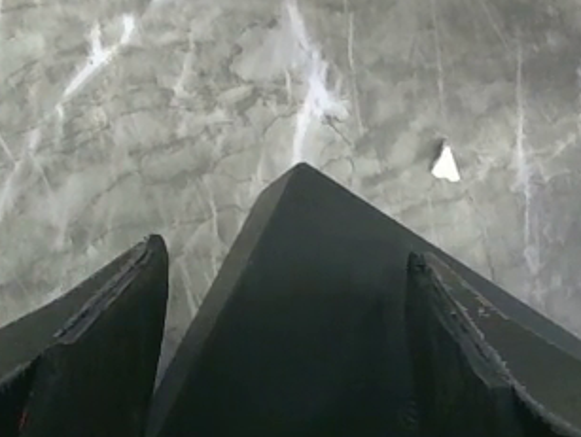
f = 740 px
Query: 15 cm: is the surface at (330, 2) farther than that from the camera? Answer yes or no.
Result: yes
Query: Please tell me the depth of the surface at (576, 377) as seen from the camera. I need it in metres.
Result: 0.085 m
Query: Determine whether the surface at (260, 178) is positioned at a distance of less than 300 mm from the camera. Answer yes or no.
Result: yes
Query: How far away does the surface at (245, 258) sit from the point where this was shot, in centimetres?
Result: 15.2 cm
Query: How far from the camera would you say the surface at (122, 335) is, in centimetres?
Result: 11.6 cm
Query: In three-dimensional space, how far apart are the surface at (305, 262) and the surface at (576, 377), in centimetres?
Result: 7.5 cm
